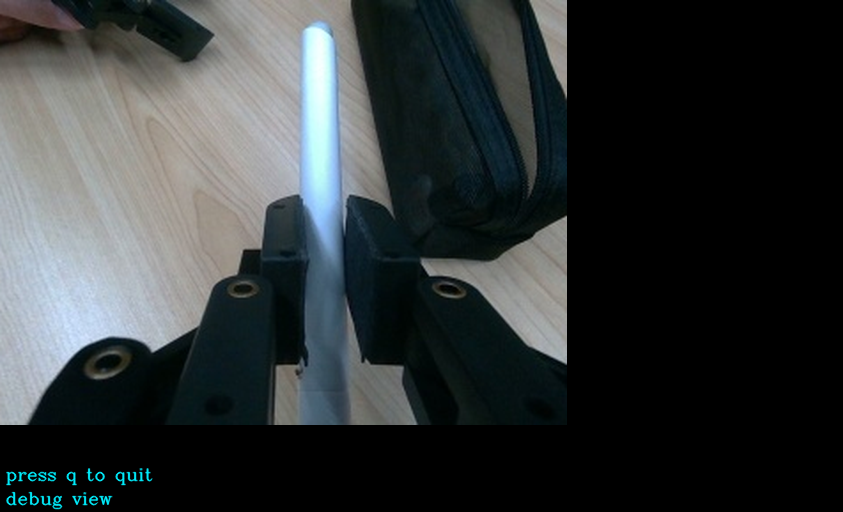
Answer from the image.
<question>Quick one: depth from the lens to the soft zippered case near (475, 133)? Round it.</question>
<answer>Around 14 cm.</answer>
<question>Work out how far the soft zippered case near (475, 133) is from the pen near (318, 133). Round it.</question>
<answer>approx 6 cm</answer>
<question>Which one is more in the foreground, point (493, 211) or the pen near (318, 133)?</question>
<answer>Closer: the pen near (318, 133)</answer>
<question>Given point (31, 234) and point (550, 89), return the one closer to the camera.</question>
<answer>The nearer one is point (550, 89).</answer>
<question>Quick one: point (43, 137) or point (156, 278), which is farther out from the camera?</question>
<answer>It would be point (43, 137).</answer>
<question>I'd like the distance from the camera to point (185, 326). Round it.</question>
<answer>17 cm, roughly.</answer>
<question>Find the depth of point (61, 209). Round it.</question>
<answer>Somewhere near 19 cm.</answer>
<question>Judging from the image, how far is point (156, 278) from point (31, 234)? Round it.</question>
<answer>approx 7 cm</answer>
